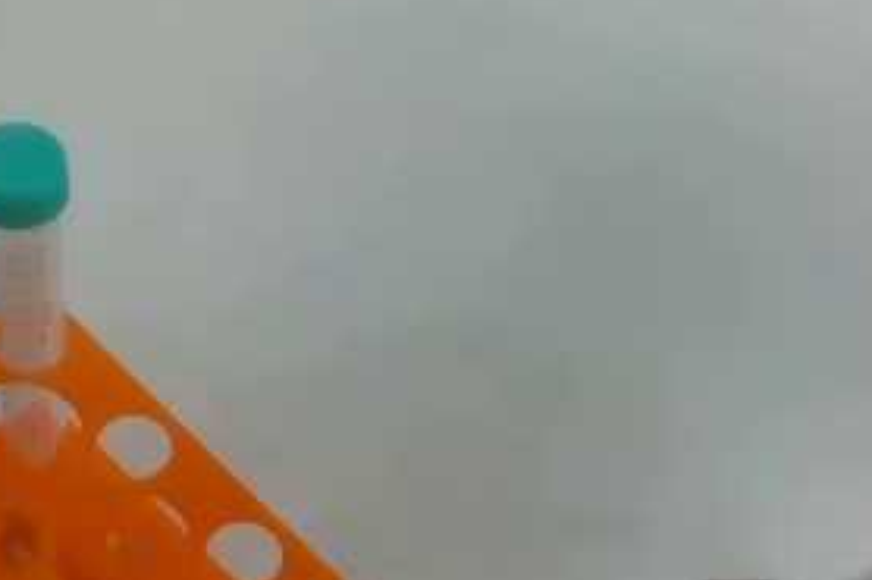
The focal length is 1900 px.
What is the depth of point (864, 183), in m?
0.539
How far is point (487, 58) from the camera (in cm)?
54.5
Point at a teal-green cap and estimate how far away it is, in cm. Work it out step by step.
Location: (14, 164)
Edge pixels: (15, 123), (15, 227)
Size in pixels = 227 − 123 = 104 px
Physical size ≈ 2.0 cm
Distance from the camera = focal length × physical size ÷ size in pixels = 1900 × 2.0 ÷ 104 = 36.5 cm
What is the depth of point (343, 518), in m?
0.448
